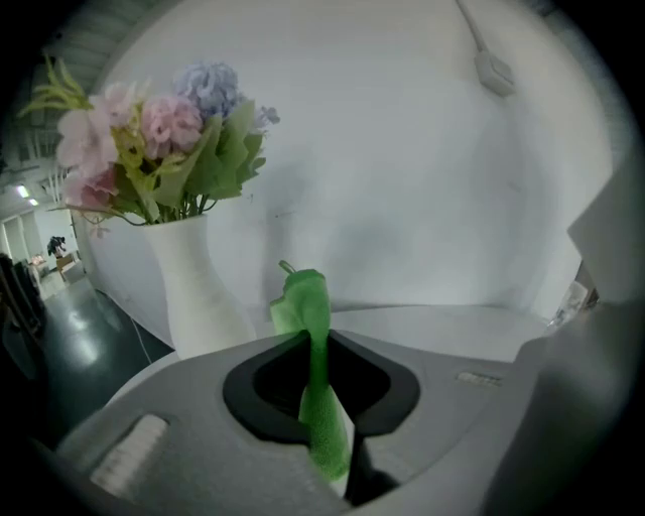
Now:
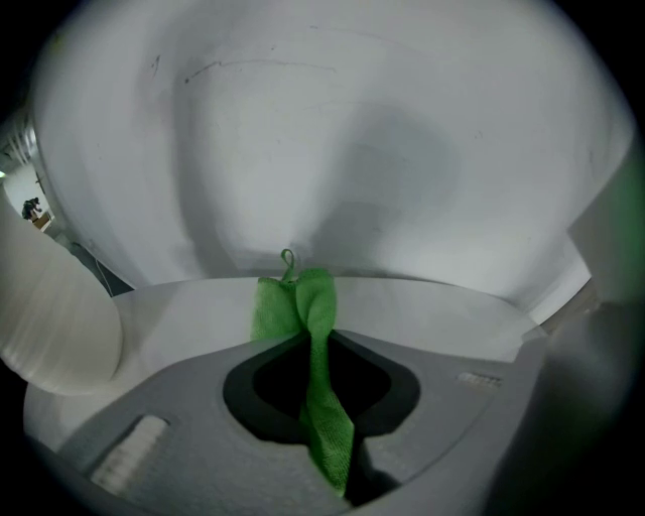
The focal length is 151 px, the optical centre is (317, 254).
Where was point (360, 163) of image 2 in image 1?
[362, 258]
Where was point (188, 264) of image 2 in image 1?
[257, 317]
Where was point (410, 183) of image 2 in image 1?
[385, 261]
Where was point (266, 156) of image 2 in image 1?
[322, 259]
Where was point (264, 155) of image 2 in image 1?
[322, 258]
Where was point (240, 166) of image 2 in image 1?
[309, 262]
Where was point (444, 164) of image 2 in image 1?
[398, 249]
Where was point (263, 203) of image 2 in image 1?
hidden
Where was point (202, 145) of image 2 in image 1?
[288, 252]
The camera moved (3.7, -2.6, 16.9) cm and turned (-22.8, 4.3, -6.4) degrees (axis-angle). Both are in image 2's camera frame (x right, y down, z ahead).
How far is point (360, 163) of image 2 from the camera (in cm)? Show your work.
Match in image 1: (362, 258)
Lens distortion: too large to triangulate
Estimated depth ≈ 10.8 cm
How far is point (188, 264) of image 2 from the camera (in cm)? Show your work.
Match in image 1: (257, 317)
Lens distortion: too large to triangulate
Estimated depth ≈ 23.7 cm
